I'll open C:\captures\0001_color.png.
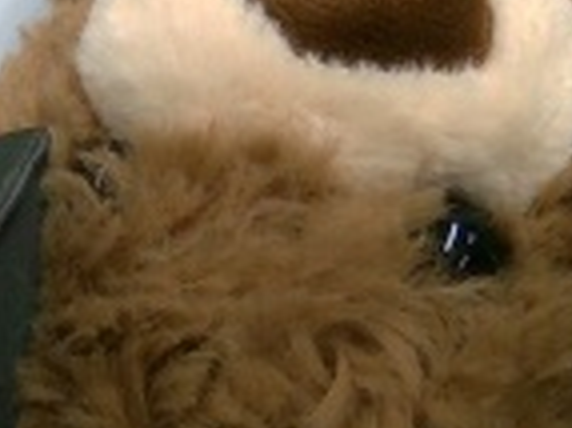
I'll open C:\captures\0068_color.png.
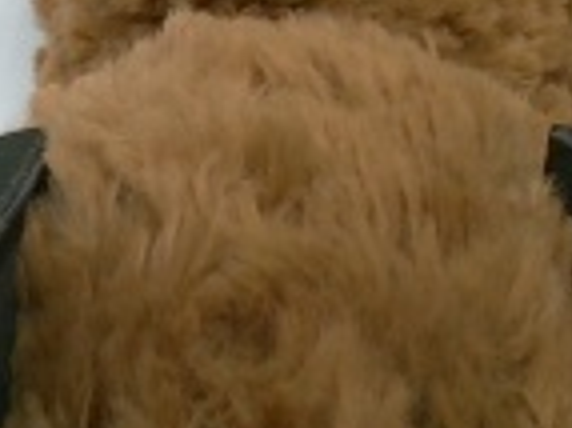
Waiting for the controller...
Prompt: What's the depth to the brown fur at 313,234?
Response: 0.091m

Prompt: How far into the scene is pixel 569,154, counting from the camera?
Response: 0.106m

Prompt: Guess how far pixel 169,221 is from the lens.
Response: 0.090m

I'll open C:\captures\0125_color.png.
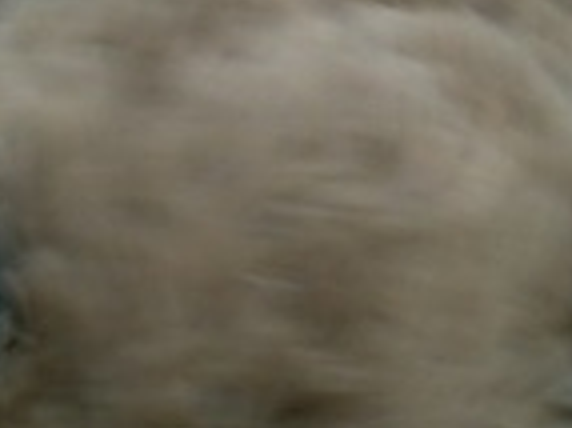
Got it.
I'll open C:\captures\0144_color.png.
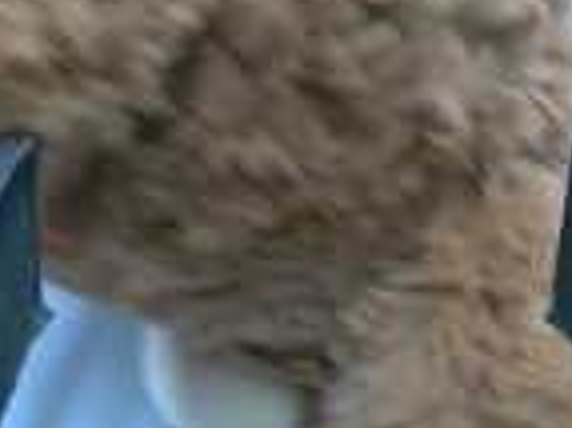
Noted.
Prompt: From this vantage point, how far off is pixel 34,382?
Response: 0.291m

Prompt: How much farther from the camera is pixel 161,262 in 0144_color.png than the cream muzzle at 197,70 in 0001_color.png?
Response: 0.071m

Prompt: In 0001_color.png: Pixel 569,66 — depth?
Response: 0.095m

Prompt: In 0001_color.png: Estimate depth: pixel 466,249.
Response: 0.095m

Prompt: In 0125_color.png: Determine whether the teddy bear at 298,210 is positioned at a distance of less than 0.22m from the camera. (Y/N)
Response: Y

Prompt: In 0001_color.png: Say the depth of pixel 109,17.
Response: 0.095m

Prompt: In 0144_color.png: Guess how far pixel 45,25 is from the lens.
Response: 0.129m

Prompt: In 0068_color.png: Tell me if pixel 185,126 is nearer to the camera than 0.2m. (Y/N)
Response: Y

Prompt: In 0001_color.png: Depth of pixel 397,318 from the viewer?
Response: 0.089m

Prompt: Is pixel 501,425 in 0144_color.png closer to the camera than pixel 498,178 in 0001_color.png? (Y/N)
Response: N

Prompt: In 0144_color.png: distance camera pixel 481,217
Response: 0.170m

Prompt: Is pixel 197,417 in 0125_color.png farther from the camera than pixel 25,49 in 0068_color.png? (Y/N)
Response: N

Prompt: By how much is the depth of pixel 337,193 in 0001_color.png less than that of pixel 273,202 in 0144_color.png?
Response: 0.064m

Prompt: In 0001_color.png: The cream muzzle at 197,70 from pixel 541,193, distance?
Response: 0.039m

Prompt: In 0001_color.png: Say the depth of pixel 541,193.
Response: 0.095m

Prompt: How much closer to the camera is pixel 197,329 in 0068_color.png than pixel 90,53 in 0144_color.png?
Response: 0.045m

